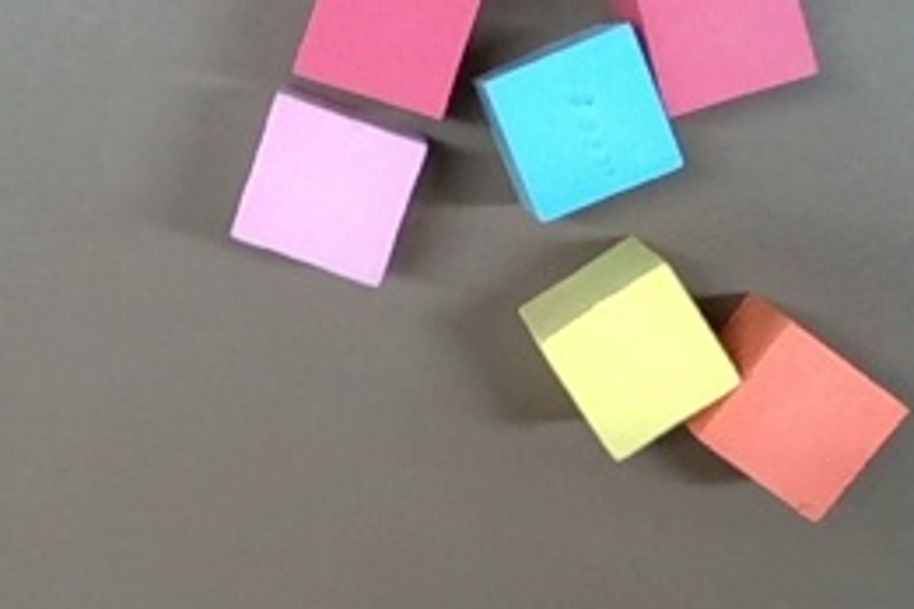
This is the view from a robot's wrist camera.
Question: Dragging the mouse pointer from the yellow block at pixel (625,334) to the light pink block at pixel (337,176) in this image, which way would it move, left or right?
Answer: left

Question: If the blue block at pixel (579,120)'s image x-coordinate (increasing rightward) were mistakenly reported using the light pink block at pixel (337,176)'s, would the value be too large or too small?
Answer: too small

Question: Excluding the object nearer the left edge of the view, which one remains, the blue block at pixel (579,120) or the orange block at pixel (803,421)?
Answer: the orange block

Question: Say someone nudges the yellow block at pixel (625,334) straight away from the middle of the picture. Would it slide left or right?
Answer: right

